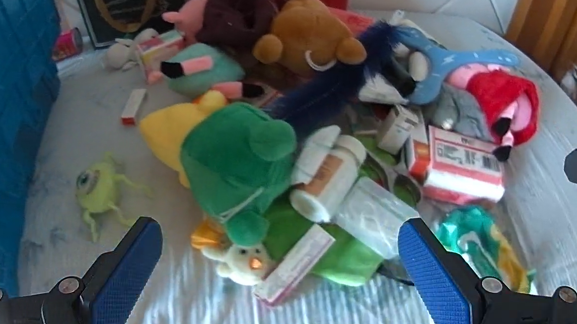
the green frog plush at pixel column 236, row 158 width (real)	0.11 m
the green frog plush at pixel column 236, row 158 camera range	0.27 m
